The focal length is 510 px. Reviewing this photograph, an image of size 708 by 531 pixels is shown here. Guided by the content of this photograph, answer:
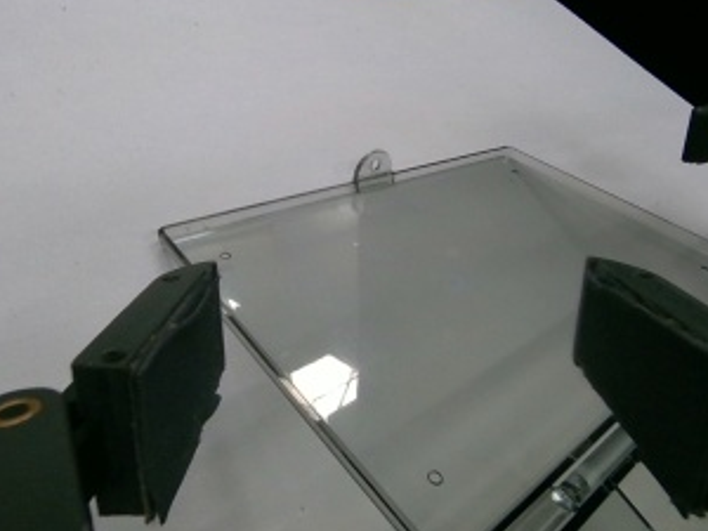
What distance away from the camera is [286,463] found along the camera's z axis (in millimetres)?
130

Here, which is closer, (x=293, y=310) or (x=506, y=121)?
(x=293, y=310)

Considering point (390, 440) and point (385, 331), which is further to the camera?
point (385, 331)

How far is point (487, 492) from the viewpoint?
143 mm

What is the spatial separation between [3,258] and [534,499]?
163 millimetres

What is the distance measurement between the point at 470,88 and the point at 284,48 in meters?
0.11

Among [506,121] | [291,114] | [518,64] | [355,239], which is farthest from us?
[518,64]

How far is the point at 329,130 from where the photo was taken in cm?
22.6

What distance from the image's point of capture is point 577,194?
0.26m

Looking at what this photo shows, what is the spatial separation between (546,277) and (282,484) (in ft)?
0.46

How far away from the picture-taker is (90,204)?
159mm

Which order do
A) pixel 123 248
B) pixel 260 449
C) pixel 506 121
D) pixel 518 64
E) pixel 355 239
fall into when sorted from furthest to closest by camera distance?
pixel 518 64 → pixel 506 121 → pixel 355 239 → pixel 123 248 → pixel 260 449

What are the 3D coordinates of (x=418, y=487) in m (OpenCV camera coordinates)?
(0.017, 0.059, 0.137)

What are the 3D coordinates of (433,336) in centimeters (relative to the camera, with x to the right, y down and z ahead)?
(2.6, 2.4, 17.2)

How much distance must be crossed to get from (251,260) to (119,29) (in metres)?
0.14

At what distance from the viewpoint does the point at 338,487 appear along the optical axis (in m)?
0.13

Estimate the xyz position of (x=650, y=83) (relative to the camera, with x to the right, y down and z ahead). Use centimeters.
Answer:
(24.0, -14.7, 41.4)

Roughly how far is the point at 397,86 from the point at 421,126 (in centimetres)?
3.3

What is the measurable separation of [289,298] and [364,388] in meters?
0.04

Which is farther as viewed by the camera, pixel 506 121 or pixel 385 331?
pixel 506 121

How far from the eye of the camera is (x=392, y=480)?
0.447ft

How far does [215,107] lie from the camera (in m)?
0.21

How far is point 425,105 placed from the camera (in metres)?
0.27
